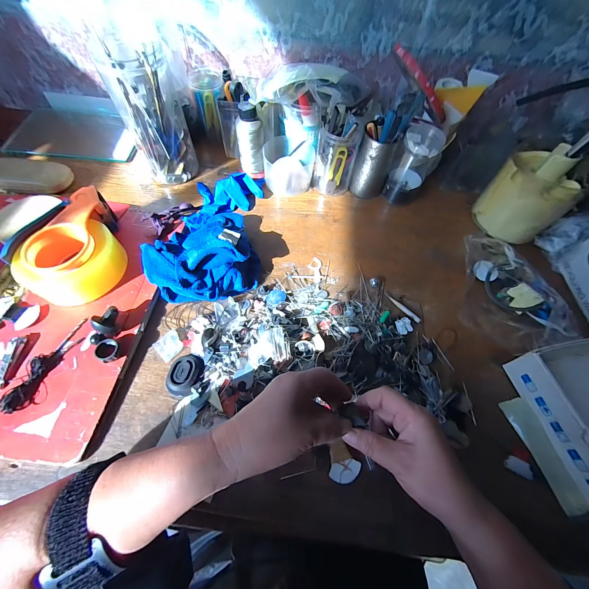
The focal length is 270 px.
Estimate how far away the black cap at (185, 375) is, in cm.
33.3
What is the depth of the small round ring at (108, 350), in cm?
32.8
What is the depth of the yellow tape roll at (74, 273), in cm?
37.1
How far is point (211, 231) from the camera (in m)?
0.398
